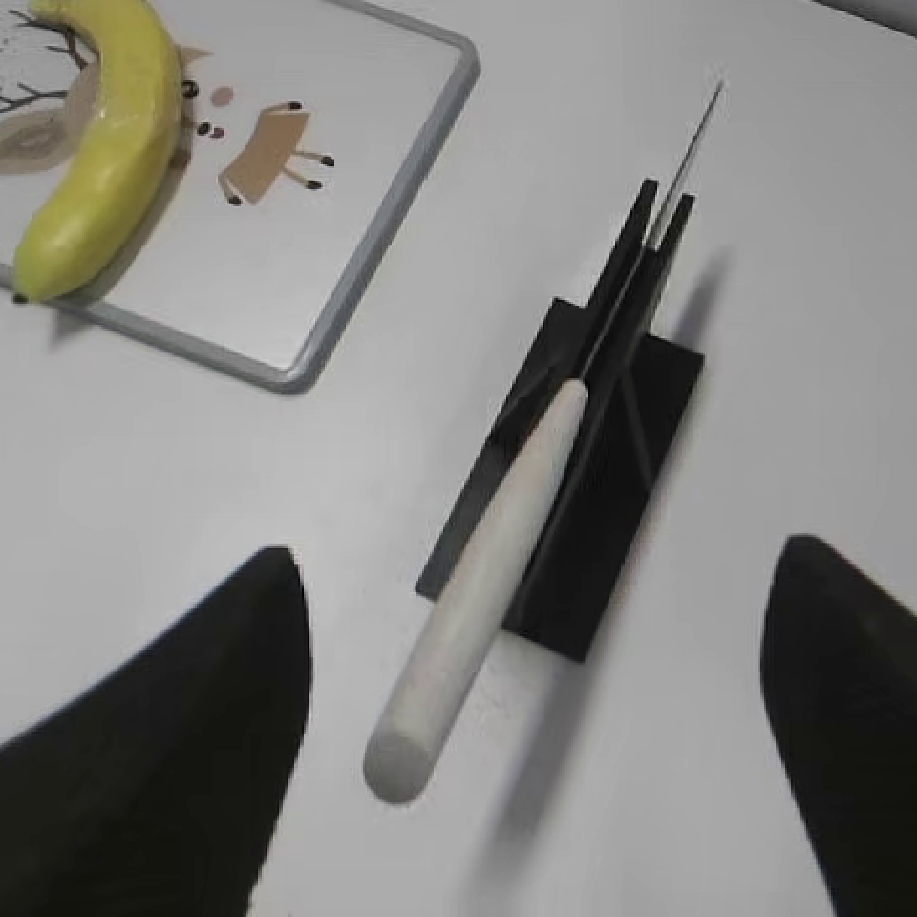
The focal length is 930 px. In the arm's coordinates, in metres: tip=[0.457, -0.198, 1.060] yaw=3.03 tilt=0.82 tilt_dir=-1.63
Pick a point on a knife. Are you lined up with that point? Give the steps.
Knife: pixel (482, 619)
Where the gripper would land if lowered straight down: (569, 753)
Offset right in the image ≈ -0.021 m
Offset up in the image ≈ 0.026 m
Image right, in the arm's axes = (cos(yaw), sin(yaw)) = (cos(3.03), sin(3.03)) = (-0.994, 0.111)
Image up, in the arm's axes = (-sin(yaw), cos(yaw)) = (-0.111, -0.994)
Move = offset right × image right + offset up × image up = -0.021 × (-0.994, 0.111) + 0.026 × (-0.111, -0.994) = (0.018, -0.028) m
Goal = tip + move = (0.457, -0.198) + (0.018, -0.028) = (0.475, -0.226) m
Distance to move = √(0.018² + (-0.028)²) = 0.033 m
Lined up (within 0.02 m)? 0.033 ≥ 0.02, so no
